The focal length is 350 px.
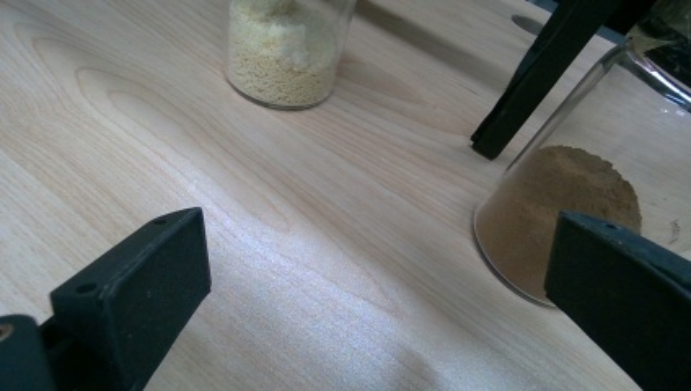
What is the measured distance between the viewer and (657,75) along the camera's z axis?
8.8 cm

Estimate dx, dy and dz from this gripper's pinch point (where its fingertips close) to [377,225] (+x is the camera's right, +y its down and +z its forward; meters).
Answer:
(0.005, 0.004, 0.032)

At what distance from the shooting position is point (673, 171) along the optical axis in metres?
0.093

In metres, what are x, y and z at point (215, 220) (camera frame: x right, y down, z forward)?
(-0.046, 0.009, 0.128)

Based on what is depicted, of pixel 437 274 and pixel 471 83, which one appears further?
pixel 471 83

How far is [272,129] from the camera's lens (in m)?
0.166

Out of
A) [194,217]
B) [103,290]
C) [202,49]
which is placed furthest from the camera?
[202,49]

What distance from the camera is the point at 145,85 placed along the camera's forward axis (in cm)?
16.3

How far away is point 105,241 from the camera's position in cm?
11.2

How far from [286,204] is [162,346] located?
0.078 metres

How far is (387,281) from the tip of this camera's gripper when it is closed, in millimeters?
29

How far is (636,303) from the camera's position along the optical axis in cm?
6.5

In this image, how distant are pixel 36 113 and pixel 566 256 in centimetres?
18.7

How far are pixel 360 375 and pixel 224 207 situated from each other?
7.5 cm

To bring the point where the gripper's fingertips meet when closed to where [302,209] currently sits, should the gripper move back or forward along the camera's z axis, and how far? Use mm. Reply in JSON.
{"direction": "forward", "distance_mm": 28}

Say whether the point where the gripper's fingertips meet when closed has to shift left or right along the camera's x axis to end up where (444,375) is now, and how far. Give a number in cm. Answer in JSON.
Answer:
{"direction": "right", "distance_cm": 2.3}

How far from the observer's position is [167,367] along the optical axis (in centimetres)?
9.5

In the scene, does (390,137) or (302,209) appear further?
(390,137)

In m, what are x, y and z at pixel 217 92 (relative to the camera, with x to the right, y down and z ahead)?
(-0.062, -0.051, 0.173)

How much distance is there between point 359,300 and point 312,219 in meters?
0.036

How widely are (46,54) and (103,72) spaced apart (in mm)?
26

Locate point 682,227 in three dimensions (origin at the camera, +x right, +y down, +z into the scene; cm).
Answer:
(9.5, 0.9, 9.9)

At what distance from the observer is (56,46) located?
0.165 metres

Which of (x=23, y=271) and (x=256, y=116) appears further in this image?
(x=256, y=116)

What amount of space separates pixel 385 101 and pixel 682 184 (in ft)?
0.458

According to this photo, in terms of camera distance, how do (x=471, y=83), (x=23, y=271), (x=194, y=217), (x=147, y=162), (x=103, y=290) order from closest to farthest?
(x=103, y=290) < (x=194, y=217) < (x=23, y=271) < (x=147, y=162) < (x=471, y=83)

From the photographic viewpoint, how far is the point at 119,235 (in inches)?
4.51
